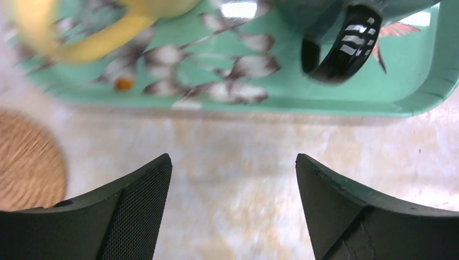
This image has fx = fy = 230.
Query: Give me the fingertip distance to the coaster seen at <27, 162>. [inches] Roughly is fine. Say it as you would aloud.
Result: six inches
